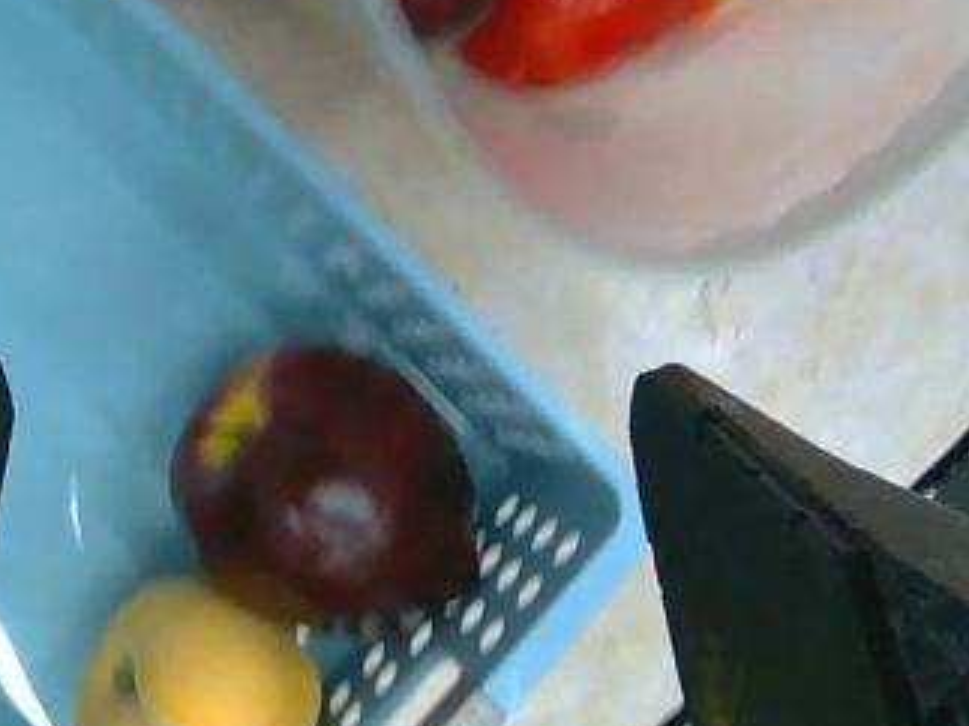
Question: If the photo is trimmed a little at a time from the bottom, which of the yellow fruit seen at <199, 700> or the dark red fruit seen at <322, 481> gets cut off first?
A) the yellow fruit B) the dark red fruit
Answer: A

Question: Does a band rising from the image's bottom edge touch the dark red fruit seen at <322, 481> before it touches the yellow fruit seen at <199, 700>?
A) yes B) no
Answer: B

